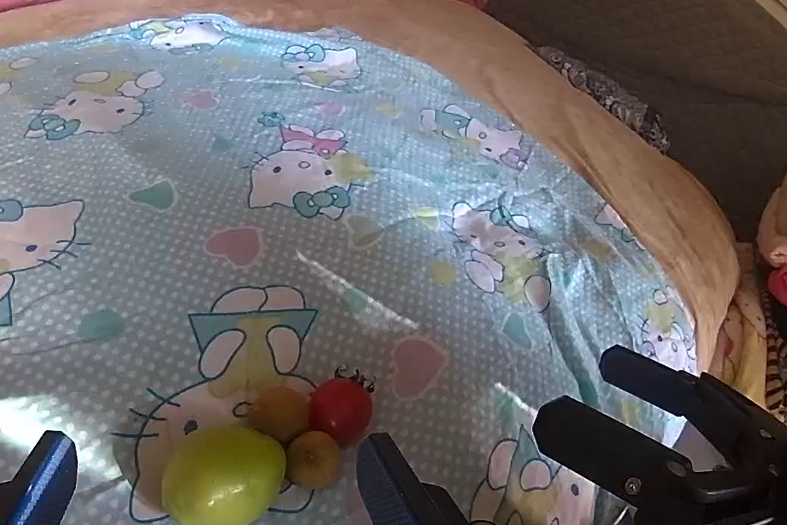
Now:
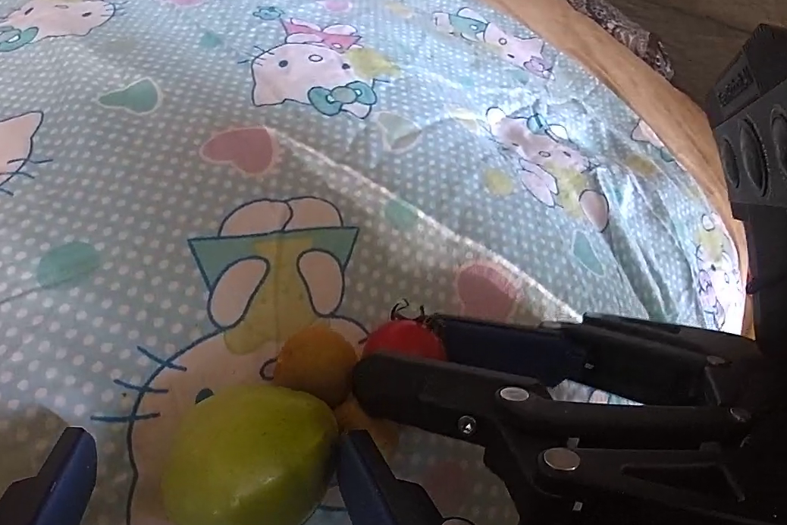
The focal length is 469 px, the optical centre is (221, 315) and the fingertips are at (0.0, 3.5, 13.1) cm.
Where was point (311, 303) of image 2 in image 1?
[274, 365]
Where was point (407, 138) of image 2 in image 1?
[370, 237]
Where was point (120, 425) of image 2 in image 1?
[131, 440]
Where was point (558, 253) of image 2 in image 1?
[487, 331]
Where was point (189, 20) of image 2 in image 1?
[205, 124]
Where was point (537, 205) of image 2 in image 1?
[475, 292]
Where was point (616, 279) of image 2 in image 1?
[544, 352]
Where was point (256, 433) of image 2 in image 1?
[227, 454]
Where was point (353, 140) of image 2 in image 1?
[324, 239]
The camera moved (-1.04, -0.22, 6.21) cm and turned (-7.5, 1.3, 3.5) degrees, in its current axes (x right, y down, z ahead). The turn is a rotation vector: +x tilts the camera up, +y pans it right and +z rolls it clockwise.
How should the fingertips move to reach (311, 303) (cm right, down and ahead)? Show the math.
Match in image 1: (274, 365)
Lens distortion: small
Corrected for the turn = (274, 365) rotated by (7.5, -1.3, -3.5) degrees = (264, 300)
Parallax in x = 264 - 311 = -47 px
Pixels from centre = 264 - 221 = 43 px
Depth = (focal length * move right - pixels from centre * move ahead) / parallax = (469 * (-1.04) - 43 * 6.21) / (-47) = (-487.76 - 267.03) / (-47) = -754.79 / (-47) = 16.1 cm
Right of the camera = (x - centre x) * depth / focal length = (311 - 221) * 16.1 / 469 = 3.1 cm
Down from the camera = (y - centre y) * depth / focal length = (303 - 315) * 16.1 / 469 = -0.4 cm
From the fingertips = (right, down, depth) - fingertips = (3.1, -0.4, 16.1) - (0.0, 3.5, 13.1) = (3.1, -3.9, 3.0) cm
Between the fingers? no
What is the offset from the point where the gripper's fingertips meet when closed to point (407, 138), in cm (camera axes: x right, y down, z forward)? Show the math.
Match in image 1: (370, 237)
Lens distortion: too large to triangulate
Depth ≈ 20.4 cm
Right of the camera ≈ 9.1 cm
Down from the camera ≈ -8.7 cm
From the fingertips = (right, down, depth) - fingertips = (9.1, -8.7, 20.4) - (0.0, 3.5, 13.1) = (9.1, -12.2, 7.3) cm
Between the fingers? no
